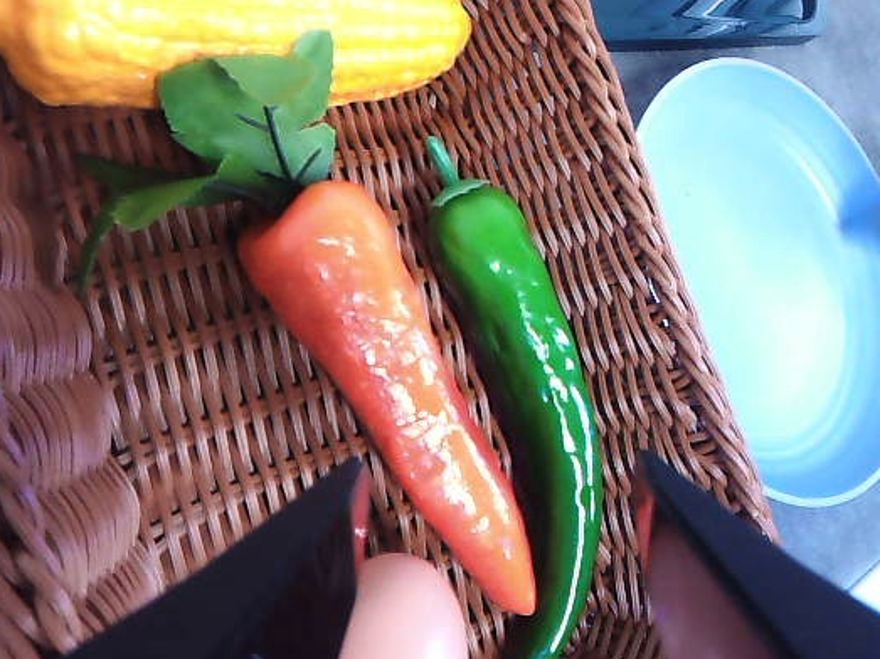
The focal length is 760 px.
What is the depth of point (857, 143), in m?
0.414
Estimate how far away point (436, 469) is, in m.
0.214
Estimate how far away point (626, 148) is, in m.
0.246
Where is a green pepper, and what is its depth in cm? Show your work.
Location: (532, 394)
Edge pixels: (489, 183), (565, 649)
Span in pixels = sqrt((565 - 489)^2 + (649 - 183)^2) = 472 px
True span ≈ 14.6 cm
Depth = focal length * true span / span in pixels = 760 * 14.6 / 472 = 23.5 cm
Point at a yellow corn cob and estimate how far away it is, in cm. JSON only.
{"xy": [206, 14], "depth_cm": 18.3}
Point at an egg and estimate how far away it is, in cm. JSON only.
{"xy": [402, 634], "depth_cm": 18.6}
